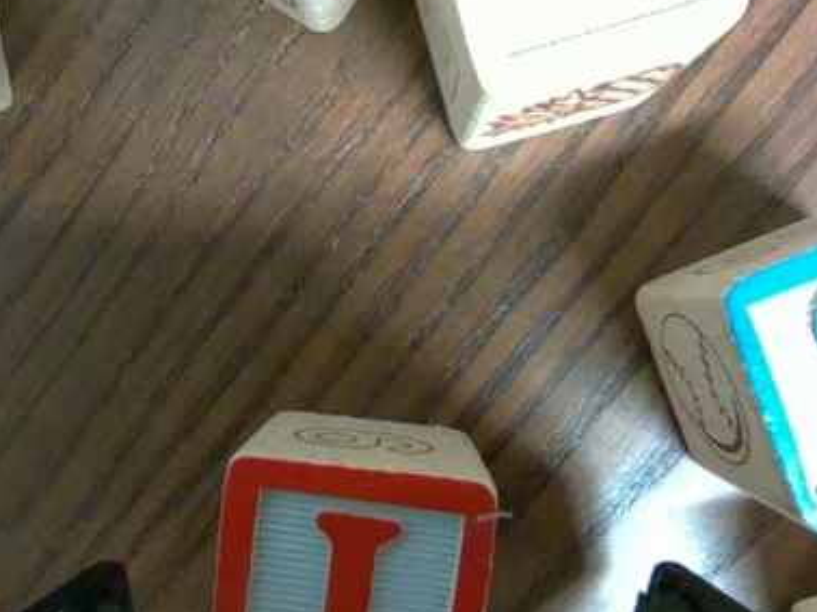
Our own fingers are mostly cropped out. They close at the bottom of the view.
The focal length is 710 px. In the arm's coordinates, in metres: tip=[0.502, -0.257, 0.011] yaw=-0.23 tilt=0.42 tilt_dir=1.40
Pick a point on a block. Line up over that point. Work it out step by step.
Block: pixel (362, 502)
Spot straight below the gripper: (372, 604)
Error right in the picture ≈ -0.001 m
Error up in the picture ≈ 0.018 m
Picture right, in the arm's axes = (cos(yaw), sin(yaw)) = (cos(-0.23), sin(-0.23)) = (0.974, -0.228)
Picture up, in the arm's axes = (-sin(yaw), cos(yaw)) = (0.228, 0.974)
Move = error right * picture right + error up * picture up = -0.001 * (0.974, -0.228) + 0.018 * (0.228, 0.974) = (0.003, 0.018) m
Target = tip + move = (0.502, -0.257) + (0.003, 0.018) = (0.505, -0.239) m
Length of the move = sqrt(0.003^2 + 0.018^2) = 0.018 m
Lined up already (within 0.02 m)? 0.018 < 0.02, so yes
